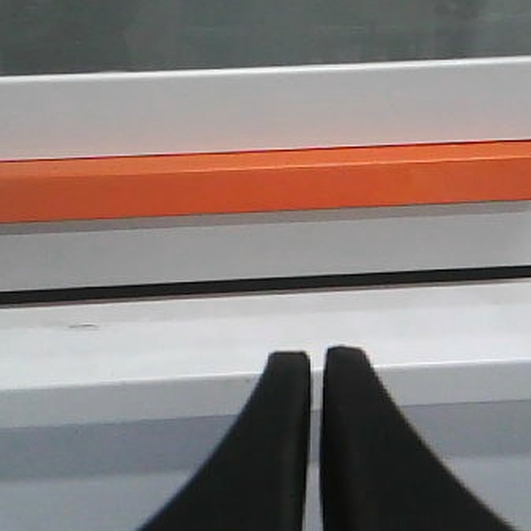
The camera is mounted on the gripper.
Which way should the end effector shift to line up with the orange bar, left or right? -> right
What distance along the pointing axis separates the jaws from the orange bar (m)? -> roughly 0.23 m
